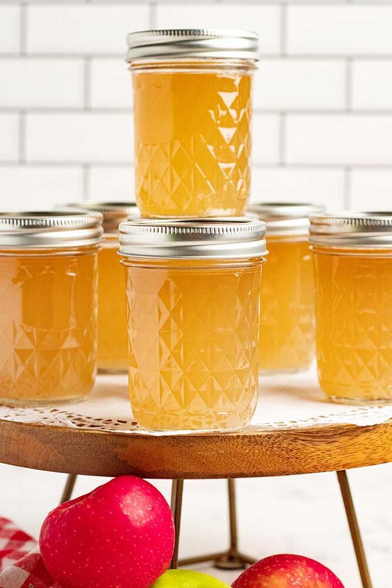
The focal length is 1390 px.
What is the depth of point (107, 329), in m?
0.781
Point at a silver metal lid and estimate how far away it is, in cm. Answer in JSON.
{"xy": [193, 238], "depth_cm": 64.6}
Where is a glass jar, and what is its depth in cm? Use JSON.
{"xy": [194, 322], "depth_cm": 65.3}
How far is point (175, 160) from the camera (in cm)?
72.2
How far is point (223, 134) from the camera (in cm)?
72.2
